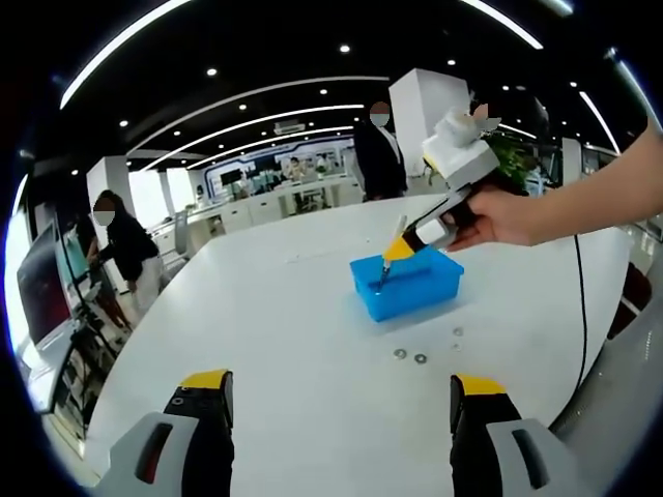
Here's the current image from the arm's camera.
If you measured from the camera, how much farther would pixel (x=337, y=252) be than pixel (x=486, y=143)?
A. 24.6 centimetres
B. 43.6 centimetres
B
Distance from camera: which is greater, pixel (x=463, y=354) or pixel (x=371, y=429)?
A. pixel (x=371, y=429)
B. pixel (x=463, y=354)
B
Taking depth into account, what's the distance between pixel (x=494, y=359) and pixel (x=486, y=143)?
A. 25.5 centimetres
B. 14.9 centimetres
A
